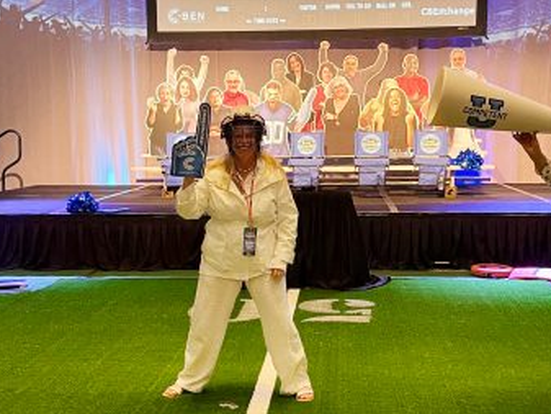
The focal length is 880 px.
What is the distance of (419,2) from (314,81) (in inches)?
92.4

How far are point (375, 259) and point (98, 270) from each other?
10.6 ft

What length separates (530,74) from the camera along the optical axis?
15644 millimetres

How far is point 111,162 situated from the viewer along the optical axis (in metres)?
16.4

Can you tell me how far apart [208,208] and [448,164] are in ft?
29.2

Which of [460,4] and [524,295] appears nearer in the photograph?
[524,295]

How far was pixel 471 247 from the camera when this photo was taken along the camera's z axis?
10192mm

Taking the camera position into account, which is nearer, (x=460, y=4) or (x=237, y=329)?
(x=237, y=329)

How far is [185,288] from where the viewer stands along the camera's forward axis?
28.9ft

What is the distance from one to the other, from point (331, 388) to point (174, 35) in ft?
35.6

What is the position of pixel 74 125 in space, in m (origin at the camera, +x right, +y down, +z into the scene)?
(-3.76, -1.52, 16.39)

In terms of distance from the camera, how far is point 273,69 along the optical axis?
15.9 m

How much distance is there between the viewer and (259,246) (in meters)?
4.83

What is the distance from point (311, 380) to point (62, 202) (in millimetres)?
7610

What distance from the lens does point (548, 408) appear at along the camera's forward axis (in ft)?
15.9

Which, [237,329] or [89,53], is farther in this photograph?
[89,53]

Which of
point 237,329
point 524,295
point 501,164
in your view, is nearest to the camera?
point 237,329

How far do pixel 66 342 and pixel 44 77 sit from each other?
1088 cm

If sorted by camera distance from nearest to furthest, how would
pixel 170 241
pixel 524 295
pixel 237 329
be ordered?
1. pixel 237 329
2. pixel 524 295
3. pixel 170 241

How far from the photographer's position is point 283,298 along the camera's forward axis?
4907mm

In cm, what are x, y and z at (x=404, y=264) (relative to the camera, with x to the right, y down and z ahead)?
(149, 67, 1018)

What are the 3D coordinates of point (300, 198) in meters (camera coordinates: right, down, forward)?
(0.25, -0.08, 9.03)

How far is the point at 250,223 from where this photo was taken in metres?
4.83
